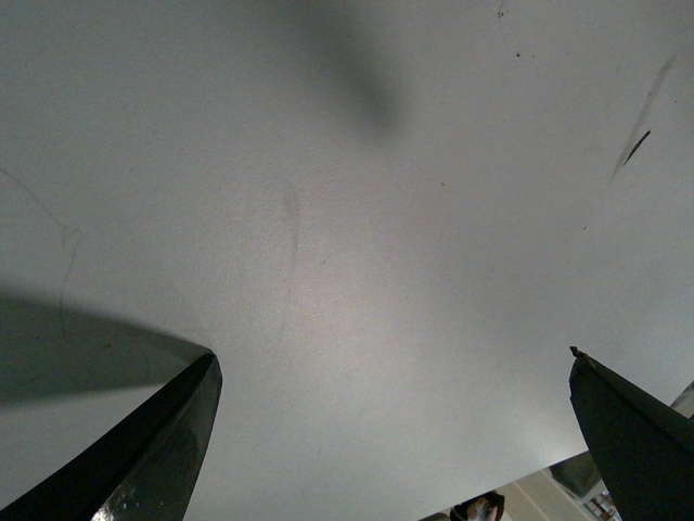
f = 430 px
the surface at column 154, row 134 distance to camera = 7 cm.
distance from the surface at column 536, row 186 to the surface at column 293, row 314 = 9 cm.
the surface at column 293, row 314 distance from viewpoint = 11 cm.
